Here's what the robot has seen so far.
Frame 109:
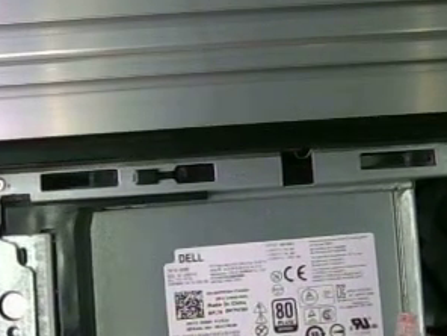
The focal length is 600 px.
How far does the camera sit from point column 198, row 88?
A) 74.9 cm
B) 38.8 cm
B)
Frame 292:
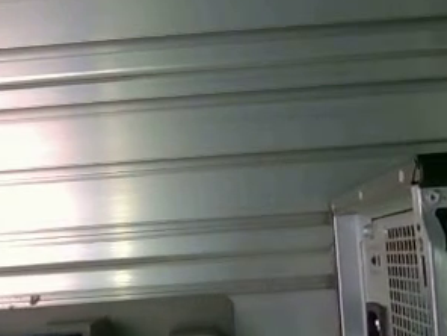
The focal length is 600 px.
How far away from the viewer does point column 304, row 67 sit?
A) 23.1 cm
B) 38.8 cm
B)
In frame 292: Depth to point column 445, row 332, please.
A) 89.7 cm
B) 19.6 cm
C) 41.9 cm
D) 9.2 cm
B)
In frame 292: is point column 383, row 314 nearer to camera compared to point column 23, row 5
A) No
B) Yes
B)
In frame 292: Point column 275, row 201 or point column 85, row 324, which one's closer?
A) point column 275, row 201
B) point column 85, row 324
B)
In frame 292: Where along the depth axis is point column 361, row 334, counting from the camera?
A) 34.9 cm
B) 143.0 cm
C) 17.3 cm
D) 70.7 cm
A)
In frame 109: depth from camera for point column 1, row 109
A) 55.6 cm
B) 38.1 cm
B)
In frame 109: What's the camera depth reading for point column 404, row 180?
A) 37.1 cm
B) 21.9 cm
B)
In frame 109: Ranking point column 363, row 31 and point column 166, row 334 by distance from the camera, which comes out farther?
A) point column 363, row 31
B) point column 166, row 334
A)
